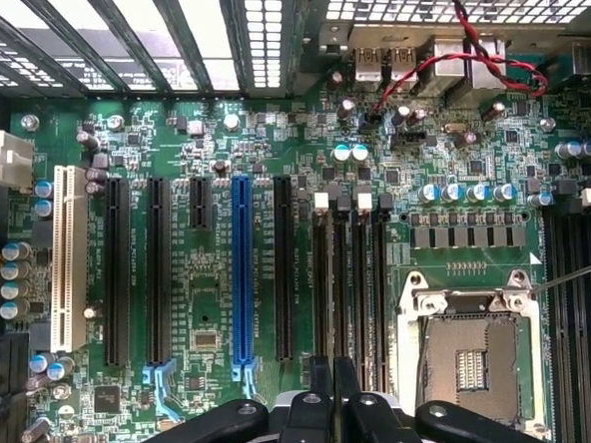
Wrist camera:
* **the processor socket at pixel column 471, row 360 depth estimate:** 0.202 meters
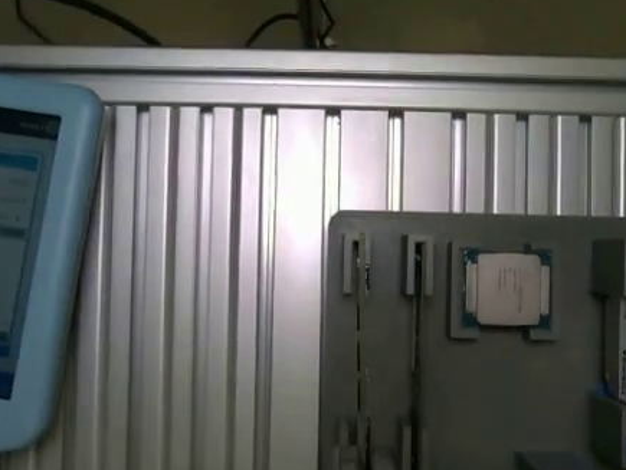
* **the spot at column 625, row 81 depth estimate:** 0.356 meters
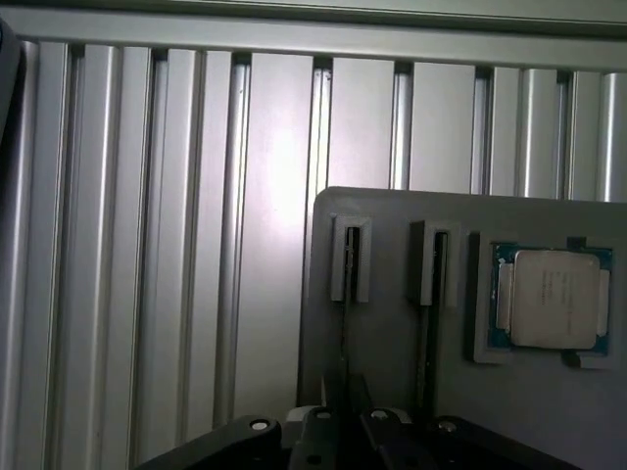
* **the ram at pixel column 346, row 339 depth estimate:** 0.175 meters
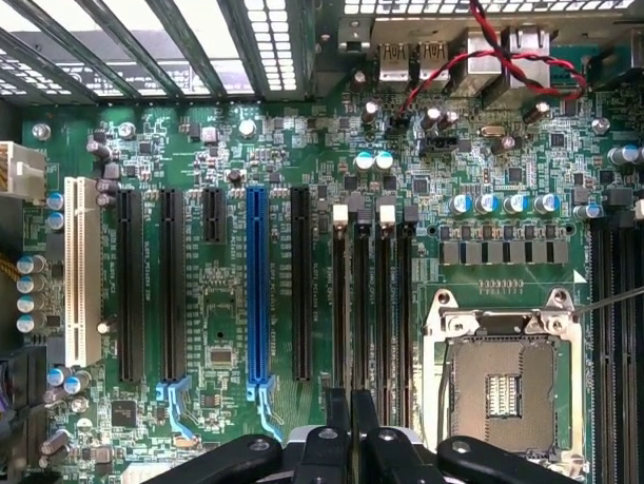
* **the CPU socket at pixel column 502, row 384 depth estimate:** 0.199 meters
